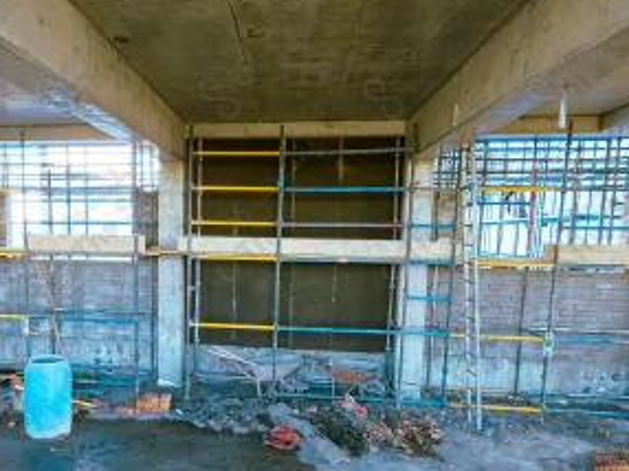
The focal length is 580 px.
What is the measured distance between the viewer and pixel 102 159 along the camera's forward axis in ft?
30.4

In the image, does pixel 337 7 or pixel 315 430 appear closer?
pixel 337 7

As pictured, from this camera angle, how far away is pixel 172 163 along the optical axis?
8675mm

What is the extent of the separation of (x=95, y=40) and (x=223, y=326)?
5011 millimetres

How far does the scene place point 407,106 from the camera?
8.27 meters

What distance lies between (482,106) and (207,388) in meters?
5.60

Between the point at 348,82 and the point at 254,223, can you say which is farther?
the point at 254,223

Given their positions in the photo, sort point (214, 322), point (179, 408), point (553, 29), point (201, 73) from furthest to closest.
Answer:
point (214, 322), point (179, 408), point (201, 73), point (553, 29)

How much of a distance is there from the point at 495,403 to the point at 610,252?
2.52m

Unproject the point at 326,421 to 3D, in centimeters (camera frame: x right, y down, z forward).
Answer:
(11, 235, 722)

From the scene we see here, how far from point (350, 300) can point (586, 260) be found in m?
3.11

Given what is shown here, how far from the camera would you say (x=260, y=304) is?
924 centimetres

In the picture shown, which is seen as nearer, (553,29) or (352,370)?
(553,29)

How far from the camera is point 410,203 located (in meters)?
8.68

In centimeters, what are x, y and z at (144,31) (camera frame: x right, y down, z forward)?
(-148, -171, 497)

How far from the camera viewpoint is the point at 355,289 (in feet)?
30.5

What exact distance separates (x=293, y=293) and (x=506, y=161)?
358cm

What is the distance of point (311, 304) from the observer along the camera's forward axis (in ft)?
30.5

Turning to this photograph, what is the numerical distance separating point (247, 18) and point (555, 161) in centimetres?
586

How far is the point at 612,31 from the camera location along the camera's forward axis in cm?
362

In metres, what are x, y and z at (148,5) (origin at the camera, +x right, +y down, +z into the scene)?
(-1.28, -1.70, 4.41)

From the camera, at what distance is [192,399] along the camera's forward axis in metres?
8.13

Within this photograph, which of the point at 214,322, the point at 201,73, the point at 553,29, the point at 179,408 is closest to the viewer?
the point at 553,29
